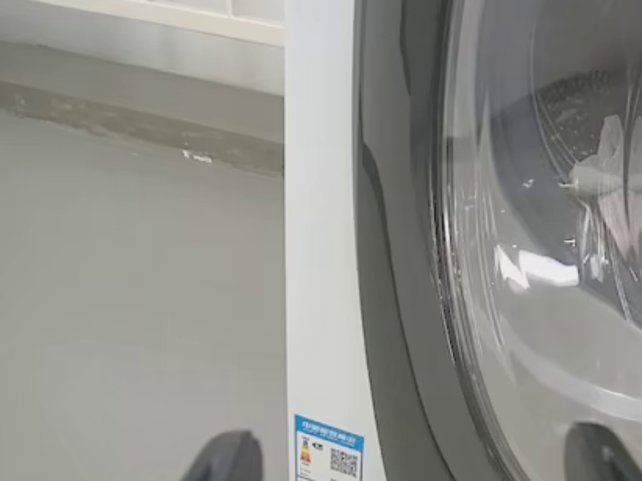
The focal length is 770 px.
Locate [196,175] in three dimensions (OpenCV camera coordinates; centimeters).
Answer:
(-23.0, -11.5, 153.8)

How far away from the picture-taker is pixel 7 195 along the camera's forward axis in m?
1.433

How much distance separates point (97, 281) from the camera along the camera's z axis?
1.164 meters

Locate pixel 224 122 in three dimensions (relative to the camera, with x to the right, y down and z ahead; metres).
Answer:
(-0.173, -0.212, 1.516)

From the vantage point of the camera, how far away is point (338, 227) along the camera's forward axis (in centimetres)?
55.9

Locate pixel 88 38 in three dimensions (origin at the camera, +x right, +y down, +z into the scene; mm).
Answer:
(-469, -406, 1736)

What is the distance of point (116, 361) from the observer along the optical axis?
3.208 ft

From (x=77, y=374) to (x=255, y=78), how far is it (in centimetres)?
84.3

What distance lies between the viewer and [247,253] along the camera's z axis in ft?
4.126

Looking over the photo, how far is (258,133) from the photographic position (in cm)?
147.9

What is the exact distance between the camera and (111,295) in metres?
1.130

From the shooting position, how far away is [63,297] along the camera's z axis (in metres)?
1.120

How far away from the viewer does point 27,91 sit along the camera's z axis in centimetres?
166.0
